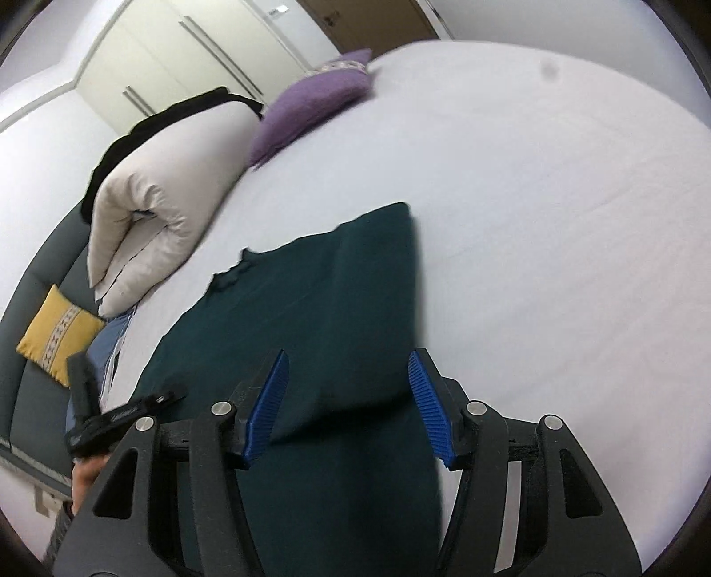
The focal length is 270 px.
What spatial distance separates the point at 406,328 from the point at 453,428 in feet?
0.345

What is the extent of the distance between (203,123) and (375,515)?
1008mm

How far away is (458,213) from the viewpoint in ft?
0.678

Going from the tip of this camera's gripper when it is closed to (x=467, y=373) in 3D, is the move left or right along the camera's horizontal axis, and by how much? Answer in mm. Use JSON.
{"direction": "right", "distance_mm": 64}

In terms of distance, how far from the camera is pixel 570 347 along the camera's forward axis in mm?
111

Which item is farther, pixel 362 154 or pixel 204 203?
pixel 204 203

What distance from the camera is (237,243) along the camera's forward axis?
1.547ft

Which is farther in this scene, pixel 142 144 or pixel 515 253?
pixel 142 144

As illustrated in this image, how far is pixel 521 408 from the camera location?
4.47 inches

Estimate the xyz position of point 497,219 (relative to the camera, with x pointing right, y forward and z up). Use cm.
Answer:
(10.8, 18.0, 5.4)

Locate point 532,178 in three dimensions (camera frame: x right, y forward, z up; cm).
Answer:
(14.6, 17.5, 9.2)

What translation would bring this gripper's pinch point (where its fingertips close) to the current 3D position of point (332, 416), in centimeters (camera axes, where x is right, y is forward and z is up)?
(-1.2, 3.5, -4.1)

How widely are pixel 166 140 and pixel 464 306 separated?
33.30 inches

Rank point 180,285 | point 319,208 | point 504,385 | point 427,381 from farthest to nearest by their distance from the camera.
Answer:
point 180,285 → point 319,208 → point 504,385 → point 427,381

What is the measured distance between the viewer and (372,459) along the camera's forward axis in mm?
142

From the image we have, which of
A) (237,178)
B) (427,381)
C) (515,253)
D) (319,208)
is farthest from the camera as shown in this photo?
(237,178)

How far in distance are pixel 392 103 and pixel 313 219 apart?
0.994ft

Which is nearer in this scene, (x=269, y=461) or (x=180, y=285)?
(x=269, y=461)

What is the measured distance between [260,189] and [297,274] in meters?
0.378

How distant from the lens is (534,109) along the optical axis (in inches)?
8.16

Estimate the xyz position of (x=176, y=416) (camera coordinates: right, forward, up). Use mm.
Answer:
(-219, 279, -155)

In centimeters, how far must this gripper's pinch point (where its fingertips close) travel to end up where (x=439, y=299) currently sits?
8.3

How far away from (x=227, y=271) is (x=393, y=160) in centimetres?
29.4

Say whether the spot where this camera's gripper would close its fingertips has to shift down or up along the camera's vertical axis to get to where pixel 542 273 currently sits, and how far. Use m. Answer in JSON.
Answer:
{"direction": "up", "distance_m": 0.048}

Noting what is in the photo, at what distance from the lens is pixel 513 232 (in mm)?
166

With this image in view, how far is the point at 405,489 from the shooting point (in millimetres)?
123

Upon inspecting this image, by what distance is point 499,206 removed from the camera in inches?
7.27
